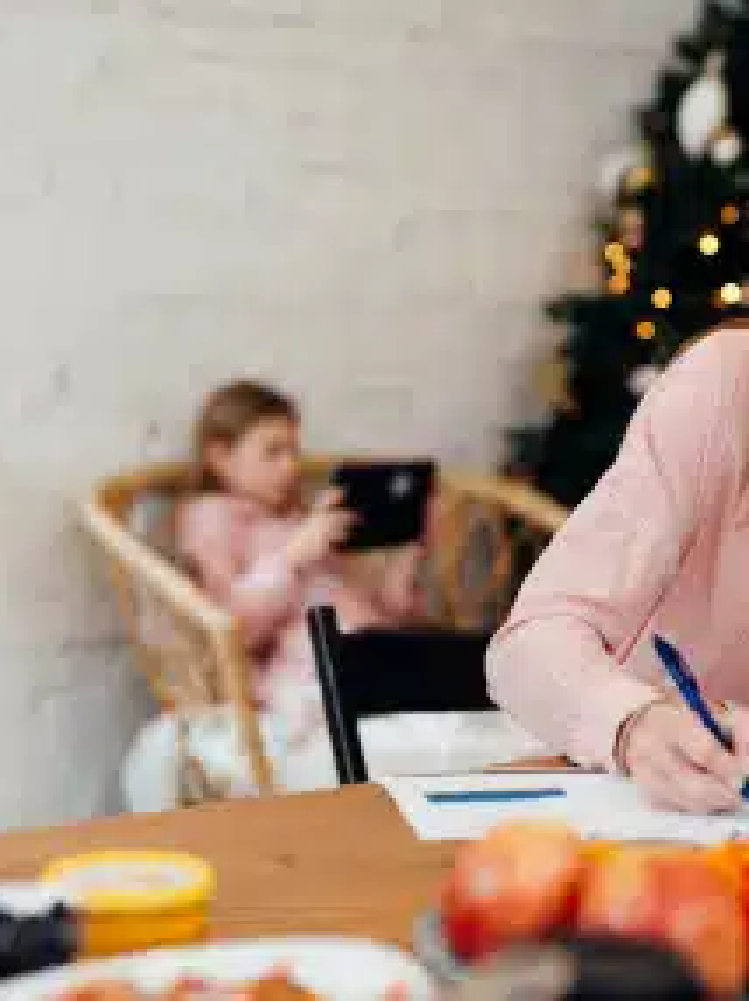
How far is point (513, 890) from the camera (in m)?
0.78
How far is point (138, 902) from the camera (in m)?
0.85
